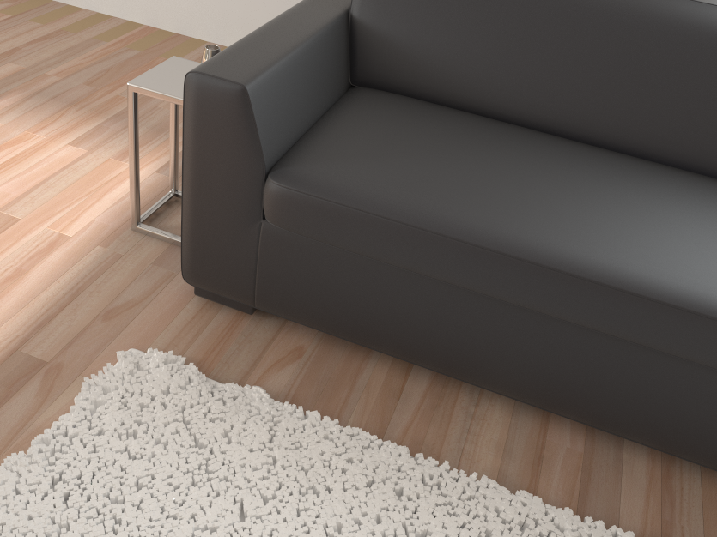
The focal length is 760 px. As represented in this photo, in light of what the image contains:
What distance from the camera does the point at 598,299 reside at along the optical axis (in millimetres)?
1530

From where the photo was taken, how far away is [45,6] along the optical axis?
11.5ft

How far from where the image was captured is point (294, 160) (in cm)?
171

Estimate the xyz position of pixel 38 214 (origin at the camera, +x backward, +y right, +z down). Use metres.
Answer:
(-2.20, -0.93, -0.16)

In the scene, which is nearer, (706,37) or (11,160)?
(706,37)

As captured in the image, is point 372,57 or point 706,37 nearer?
point 706,37

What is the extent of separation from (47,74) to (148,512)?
2077mm

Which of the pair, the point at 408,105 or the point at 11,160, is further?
the point at 11,160

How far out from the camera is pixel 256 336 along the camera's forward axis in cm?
192

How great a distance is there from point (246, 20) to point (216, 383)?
204 cm

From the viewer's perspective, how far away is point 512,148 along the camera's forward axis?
6.15 feet

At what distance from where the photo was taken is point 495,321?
66.2 inches

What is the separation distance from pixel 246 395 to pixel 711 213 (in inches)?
44.9

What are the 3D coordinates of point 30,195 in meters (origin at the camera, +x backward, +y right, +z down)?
(-2.27, -0.99, -0.22)

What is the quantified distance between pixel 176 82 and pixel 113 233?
50 cm

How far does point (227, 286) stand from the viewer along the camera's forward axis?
190 centimetres

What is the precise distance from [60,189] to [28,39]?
123cm

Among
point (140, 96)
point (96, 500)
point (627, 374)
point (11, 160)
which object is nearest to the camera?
point (96, 500)

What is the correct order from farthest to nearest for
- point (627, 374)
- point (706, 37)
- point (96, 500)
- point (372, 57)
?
point (372, 57) → point (706, 37) → point (627, 374) → point (96, 500)

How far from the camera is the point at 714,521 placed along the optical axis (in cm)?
167

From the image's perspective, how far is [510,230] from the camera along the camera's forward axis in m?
1.59

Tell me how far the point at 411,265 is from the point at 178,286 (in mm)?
716

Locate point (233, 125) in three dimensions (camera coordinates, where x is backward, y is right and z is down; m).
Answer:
(-1.63, -0.27, -0.31)
